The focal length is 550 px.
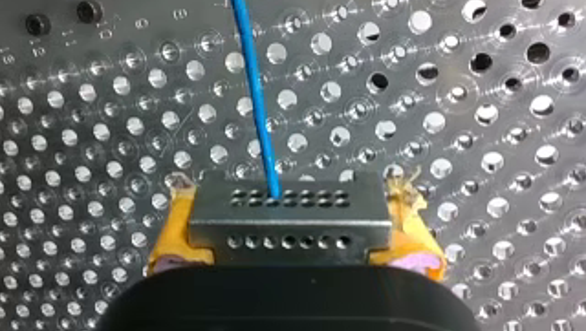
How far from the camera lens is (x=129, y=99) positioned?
0.874 ft

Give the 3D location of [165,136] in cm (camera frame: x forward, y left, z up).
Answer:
(26.9, 6.3, 1.4)

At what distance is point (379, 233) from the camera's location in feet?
0.369

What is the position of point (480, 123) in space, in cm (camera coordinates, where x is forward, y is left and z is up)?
(22.5, -7.6, 1.7)

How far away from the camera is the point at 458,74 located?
0.722 feet

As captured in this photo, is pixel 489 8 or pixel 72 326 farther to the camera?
pixel 72 326

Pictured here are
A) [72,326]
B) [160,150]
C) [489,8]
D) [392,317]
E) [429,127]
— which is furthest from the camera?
[72,326]

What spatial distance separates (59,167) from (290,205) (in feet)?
0.709

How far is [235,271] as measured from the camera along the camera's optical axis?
0.086 m

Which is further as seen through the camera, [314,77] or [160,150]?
[160,150]

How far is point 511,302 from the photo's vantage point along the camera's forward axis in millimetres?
249

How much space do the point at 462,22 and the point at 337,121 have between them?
64 millimetres

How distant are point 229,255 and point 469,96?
0.142 m

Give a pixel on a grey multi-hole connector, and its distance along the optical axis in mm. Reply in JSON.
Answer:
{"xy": [290, 220], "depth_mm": 113}

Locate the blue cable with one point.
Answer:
[255,68]

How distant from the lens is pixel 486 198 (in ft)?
0.771

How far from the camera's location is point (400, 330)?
0.074 m

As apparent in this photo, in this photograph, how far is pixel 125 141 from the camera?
27.7 centimetres

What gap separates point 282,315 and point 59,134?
9.60 inches
